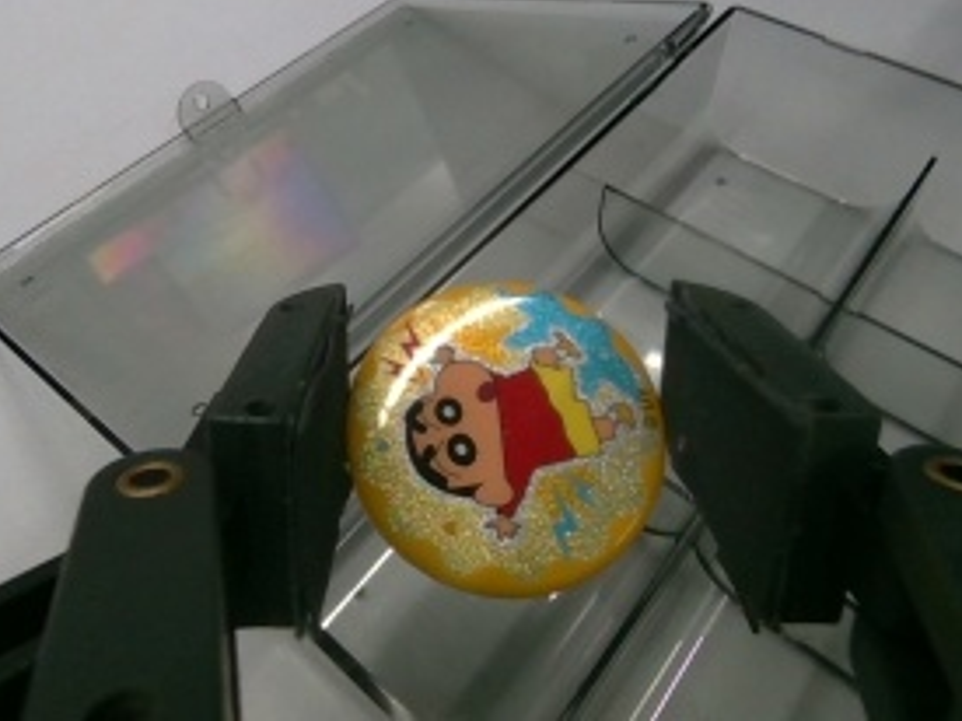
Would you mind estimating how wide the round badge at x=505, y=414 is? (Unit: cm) I'd put it at 3.7 cm.
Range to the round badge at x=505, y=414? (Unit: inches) Estimated at 3.6 in.
